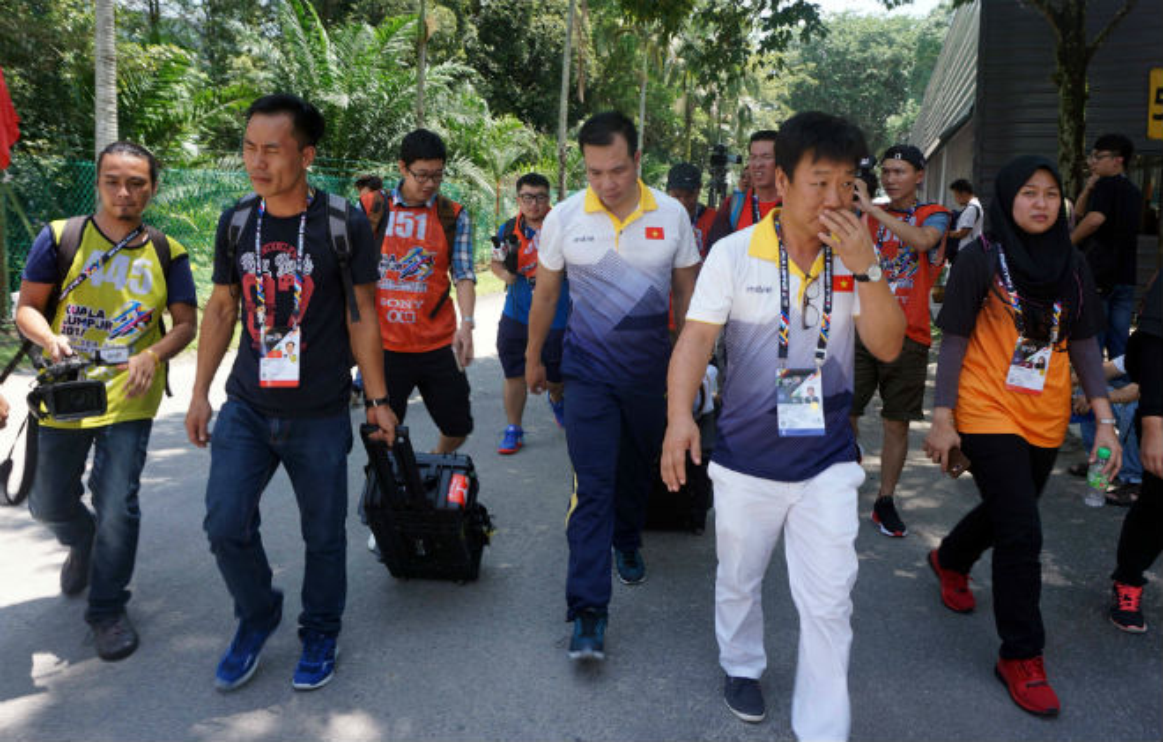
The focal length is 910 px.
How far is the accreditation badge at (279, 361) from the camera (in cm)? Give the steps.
Opposite edges: (291, 329), (291, 388)
Physical size ≈ 21.1 cm
Size in pixels = 388 − 329 = 59 px
Depth = focal length × physical size ÷ size in pixels = 910 × 21.1 ÷ 59 = 325.4 cm
